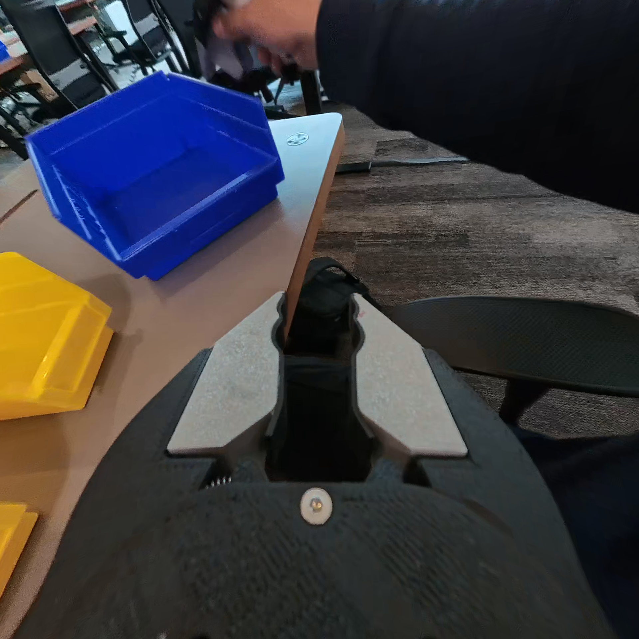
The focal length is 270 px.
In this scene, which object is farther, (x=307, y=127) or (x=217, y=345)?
(x=307, y=127)

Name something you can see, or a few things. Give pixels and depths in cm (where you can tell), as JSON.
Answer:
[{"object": "black chair seat", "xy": [518, 338], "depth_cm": 26.1}, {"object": "table", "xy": [214, 276], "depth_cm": 29.7}, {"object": "empty blue bin", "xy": [155, 179], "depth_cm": 44.3}, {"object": "yellow bin", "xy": [45, 338]}]

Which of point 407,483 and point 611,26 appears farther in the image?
point 611,26

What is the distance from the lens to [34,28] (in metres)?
1.786

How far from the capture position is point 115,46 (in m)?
3.031

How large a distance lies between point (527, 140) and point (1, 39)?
439.2 cm

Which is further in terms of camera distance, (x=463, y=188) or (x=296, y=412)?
(x=463, y=188)

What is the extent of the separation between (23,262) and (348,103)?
0.327 m

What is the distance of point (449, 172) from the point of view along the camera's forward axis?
1.483m

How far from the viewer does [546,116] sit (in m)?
0.198

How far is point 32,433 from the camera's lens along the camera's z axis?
23.7 centimetres

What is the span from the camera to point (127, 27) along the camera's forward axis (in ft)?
10.182

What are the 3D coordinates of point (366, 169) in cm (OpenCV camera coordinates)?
(28.2, -89.7, 160.4)

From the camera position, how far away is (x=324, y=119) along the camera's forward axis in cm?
44.1

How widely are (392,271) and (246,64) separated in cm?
97.0

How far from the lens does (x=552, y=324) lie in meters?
0.262

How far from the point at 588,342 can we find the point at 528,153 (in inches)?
7.04

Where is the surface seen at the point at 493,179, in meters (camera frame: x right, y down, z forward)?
(0.898, -0.722, 1.384)
